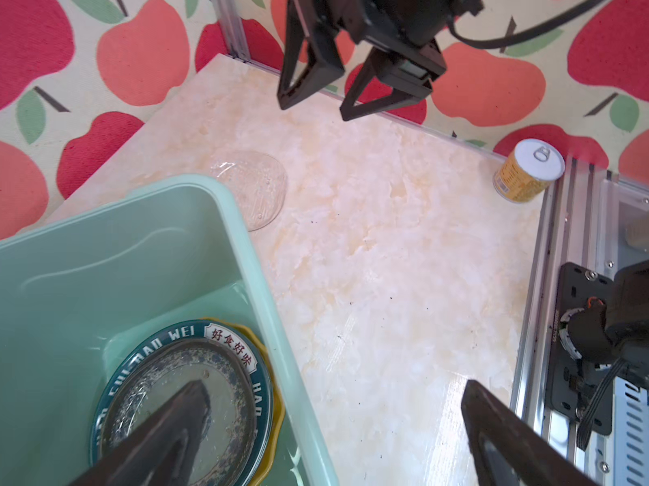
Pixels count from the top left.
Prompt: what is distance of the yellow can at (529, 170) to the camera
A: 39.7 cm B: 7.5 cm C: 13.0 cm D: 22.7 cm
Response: A

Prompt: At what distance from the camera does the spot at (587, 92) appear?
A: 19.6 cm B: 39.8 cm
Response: B

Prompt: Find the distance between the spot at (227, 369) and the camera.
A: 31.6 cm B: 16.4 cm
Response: A

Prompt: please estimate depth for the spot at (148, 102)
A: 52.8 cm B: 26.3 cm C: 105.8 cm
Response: A

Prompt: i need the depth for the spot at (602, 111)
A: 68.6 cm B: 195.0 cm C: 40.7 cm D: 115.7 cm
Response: C

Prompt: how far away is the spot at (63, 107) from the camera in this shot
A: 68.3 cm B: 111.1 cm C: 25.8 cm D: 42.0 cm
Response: D

